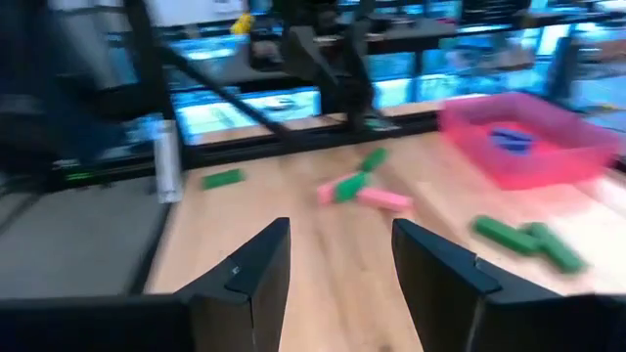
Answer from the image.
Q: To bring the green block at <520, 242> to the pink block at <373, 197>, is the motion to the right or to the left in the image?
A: left
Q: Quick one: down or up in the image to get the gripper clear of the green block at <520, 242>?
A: up
